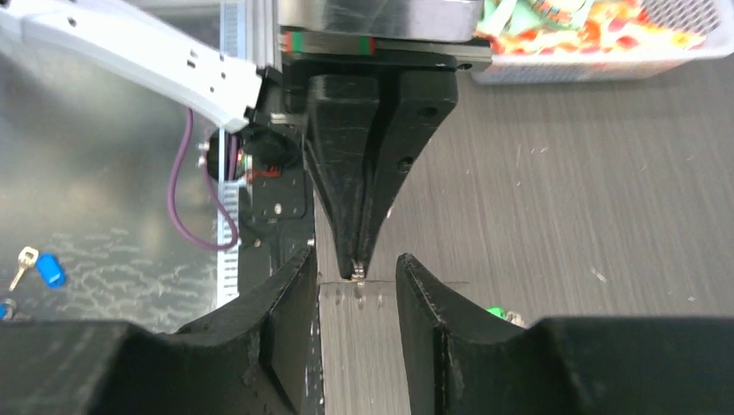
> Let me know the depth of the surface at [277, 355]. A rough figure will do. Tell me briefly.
Somewhere near 8 cm.
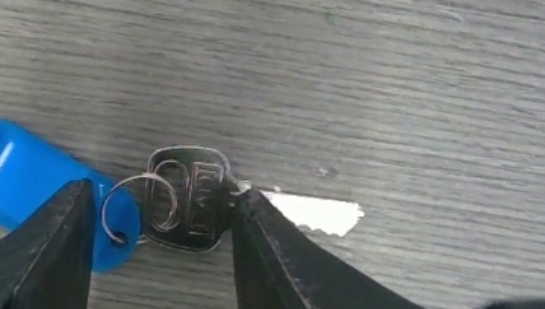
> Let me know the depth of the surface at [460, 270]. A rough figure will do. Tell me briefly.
Somewhere near 17 cm.
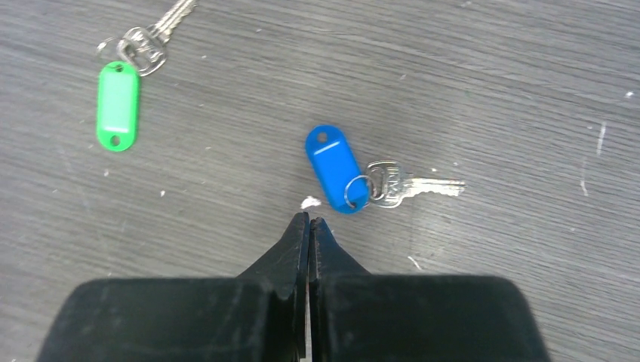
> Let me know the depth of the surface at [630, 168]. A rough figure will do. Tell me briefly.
Somewhere near 17 cm.
